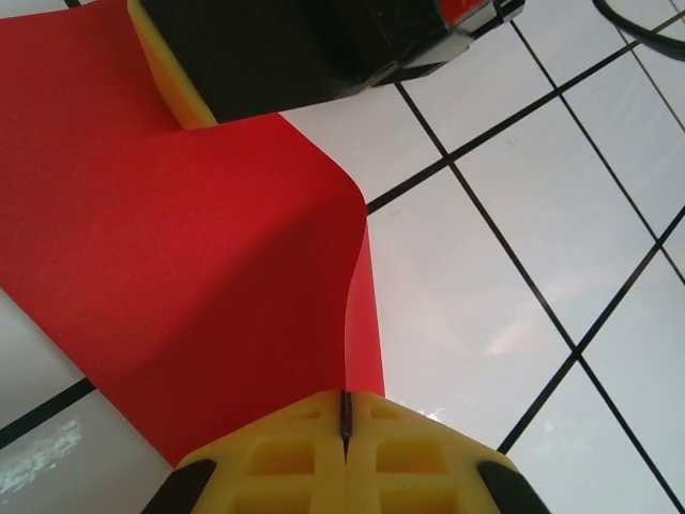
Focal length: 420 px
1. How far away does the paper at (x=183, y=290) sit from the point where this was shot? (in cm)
Roughly 12.2 centimeters from the viewpoint.
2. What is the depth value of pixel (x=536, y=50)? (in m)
About 0.232 meters from the camera.
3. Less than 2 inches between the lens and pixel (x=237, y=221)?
No
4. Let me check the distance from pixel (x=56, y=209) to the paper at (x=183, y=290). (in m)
0.040 meters
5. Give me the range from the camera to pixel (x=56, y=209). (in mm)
I'd say 115 millimeters.
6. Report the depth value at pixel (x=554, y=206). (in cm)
Somewhere near 20.2 centimeters.
